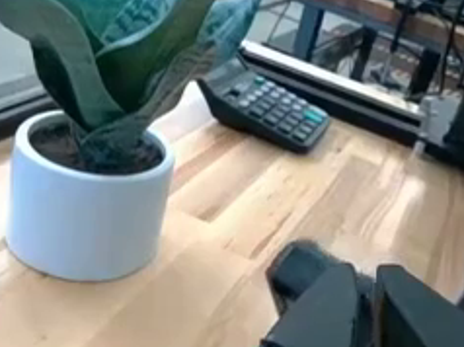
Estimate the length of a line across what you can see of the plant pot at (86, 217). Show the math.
True size ~ 9.2 cm
Edges: (11, 185), (163, 215)
Size in pixels = sqrt((163 - 11)**2 + (215 - 185)**2) = 155 px
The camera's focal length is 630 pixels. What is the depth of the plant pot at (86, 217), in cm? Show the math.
Depth = focal length * true size / size in pixels = 630 * 9.2 / 155 = 37.4 cm
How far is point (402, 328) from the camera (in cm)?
8.3
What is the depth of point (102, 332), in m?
0.36
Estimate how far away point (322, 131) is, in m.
0.71
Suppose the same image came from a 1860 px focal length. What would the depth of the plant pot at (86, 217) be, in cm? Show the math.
Depth = focal length * true size / size in pixels = 1860 * 9.2 / 155 = 110.4 cm
